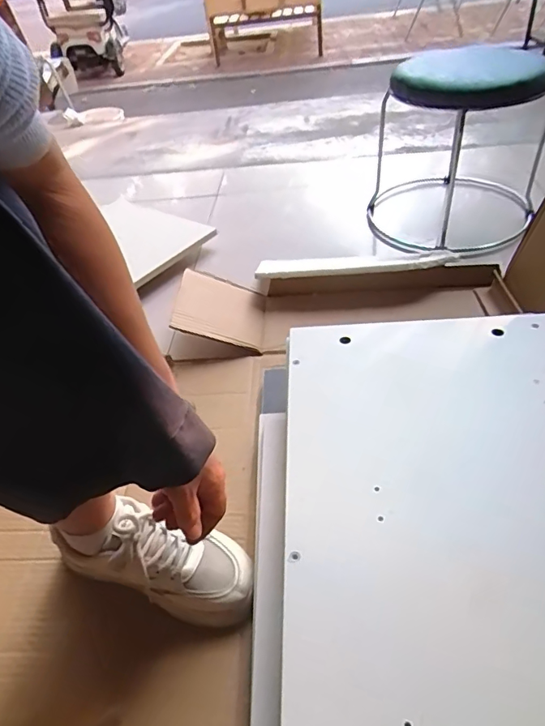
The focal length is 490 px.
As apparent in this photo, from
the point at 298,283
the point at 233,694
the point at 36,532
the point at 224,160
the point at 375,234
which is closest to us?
the point at 233,694

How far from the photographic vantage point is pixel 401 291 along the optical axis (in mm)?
932

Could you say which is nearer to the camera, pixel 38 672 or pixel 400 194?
pixel 38 672

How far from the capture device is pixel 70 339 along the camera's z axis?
297 millimetres

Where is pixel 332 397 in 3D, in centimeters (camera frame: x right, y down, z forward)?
(7.4, 4.3, 60.1)

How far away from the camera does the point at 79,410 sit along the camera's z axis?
0.335m

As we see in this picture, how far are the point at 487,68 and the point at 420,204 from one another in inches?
14.14

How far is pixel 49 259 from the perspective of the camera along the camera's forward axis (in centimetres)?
26.7

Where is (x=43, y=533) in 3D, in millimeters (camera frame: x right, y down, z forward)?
(-296, 221, 620)

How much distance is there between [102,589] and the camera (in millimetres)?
569

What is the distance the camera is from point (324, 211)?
1.241 m

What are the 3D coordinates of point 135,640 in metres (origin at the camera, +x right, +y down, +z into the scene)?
(-0.151, 0.307, 0.526)

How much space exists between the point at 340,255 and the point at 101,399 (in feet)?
2.691

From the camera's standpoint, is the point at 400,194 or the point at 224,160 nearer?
the point at 400,194

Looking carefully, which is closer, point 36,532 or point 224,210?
point 36,532

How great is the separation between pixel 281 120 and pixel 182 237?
38.06 inches

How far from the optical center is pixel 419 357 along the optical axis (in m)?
0.621

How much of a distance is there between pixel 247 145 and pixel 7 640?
4.893ft

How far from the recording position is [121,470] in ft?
1.197

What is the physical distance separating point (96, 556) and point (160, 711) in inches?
6.53

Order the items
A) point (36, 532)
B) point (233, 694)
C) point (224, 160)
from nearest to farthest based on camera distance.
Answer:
point (233, 694) → point (36, 532) → point (224, 160)

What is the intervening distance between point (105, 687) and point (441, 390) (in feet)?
1.605

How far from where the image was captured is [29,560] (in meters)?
0.595
